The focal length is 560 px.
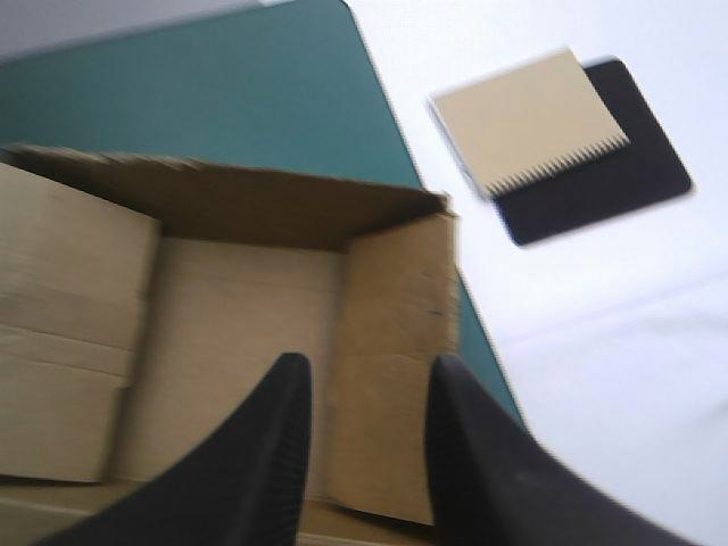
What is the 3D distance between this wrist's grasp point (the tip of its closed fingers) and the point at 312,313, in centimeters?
28.7

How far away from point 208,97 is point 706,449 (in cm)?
48.1

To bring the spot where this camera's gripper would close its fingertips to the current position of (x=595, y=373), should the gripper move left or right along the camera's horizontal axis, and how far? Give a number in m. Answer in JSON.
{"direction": "right", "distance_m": 0.175}

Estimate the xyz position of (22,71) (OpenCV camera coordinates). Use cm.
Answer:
(-29.8, -15.4, 49.6)

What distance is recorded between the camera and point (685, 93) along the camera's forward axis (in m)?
0.522

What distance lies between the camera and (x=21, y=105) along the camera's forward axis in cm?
48.3

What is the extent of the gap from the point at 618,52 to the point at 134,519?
583mm

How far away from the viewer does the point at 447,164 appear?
48.8 centimetres

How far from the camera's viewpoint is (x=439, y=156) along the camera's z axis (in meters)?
0.491

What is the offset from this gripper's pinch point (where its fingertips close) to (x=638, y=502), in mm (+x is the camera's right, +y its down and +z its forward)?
(192, 147, 275)

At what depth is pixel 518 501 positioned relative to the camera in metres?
0.069

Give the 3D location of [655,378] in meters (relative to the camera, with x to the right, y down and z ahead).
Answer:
(0.221, 0.100, 0.429)

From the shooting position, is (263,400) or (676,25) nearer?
(263,400)

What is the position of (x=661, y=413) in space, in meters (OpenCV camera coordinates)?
(0.221, 0.124, 0.419)

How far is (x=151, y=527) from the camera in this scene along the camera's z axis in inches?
2.40

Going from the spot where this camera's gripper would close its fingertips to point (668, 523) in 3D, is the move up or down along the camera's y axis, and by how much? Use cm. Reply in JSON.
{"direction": "down", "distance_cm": 16.0}

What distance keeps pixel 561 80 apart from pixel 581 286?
0.198m

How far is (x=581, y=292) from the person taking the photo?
451 millimetres

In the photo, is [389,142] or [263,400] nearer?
[263,400]

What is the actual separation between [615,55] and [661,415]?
1.074 feet

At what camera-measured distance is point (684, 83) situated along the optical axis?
0.526 meters

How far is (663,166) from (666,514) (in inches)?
11.01

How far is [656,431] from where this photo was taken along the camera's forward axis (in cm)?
41.5

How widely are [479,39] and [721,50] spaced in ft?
0.762
